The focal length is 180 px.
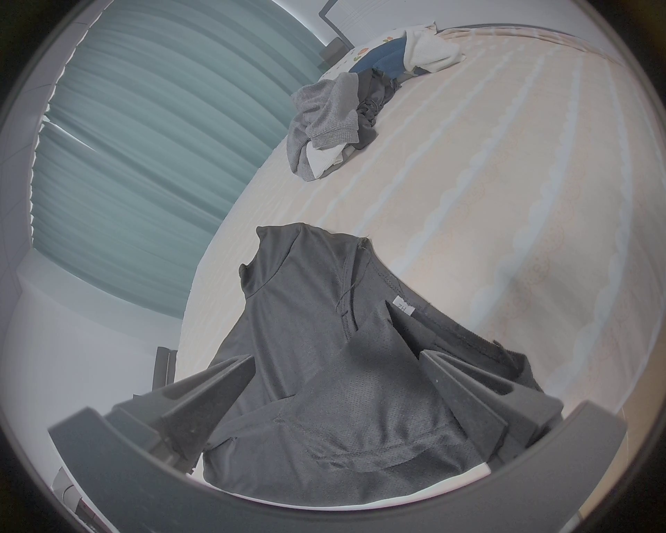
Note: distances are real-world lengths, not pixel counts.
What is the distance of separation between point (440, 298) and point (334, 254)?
4.73 inches

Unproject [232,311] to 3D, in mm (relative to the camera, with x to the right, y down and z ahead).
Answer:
(-234, 105, 384)

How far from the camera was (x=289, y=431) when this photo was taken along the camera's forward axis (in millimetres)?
154

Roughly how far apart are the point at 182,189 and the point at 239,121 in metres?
0.67

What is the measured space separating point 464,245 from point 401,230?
0.06 metres

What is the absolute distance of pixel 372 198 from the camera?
0.22 meters

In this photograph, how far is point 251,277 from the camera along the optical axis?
346 millimetres

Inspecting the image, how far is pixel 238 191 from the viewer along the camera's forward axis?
4.261 ft

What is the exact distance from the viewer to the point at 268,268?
0.31 metres

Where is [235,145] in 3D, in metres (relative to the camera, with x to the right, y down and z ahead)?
(-0.704, -0.877, 1.057)

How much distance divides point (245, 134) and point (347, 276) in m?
1.43

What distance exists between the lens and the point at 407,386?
0.11m

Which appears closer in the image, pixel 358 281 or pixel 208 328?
pixel 358 281

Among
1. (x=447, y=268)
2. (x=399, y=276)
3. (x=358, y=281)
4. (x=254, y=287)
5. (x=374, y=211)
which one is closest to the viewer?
(x=447, y=268)

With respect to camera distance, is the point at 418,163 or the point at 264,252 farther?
the point at 264,252

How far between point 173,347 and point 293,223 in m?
2.62

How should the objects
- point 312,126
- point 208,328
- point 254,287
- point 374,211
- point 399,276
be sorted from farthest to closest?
point 208,328
point 254,287
point 312,126
point 374,211
point 399,276

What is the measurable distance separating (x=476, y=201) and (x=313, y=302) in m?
0.20

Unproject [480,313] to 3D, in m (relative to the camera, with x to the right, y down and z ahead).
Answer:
(0.103, 0.033, 0.102)

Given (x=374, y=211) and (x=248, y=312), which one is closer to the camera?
(x=374, y=211)

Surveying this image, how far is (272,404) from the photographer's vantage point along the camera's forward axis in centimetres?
18.4

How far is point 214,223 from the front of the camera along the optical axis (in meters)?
1.40

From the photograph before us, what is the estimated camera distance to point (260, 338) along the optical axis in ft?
0.82
